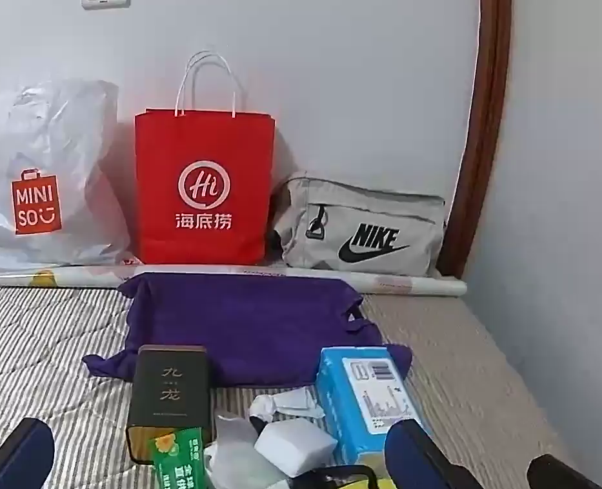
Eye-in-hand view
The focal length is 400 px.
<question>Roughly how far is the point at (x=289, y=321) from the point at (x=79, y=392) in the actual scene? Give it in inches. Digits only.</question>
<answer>12.5</answer>
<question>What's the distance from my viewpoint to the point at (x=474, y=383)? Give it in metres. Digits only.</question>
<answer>0.544</answer>
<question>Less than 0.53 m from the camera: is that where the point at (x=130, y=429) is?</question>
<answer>Yep</answer>
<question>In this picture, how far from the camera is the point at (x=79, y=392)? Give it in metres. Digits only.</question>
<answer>0.390</answer>
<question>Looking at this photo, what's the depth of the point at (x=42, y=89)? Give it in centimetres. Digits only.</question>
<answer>48.9</answer>
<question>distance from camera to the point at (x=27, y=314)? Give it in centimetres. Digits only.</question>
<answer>49.5</answer>
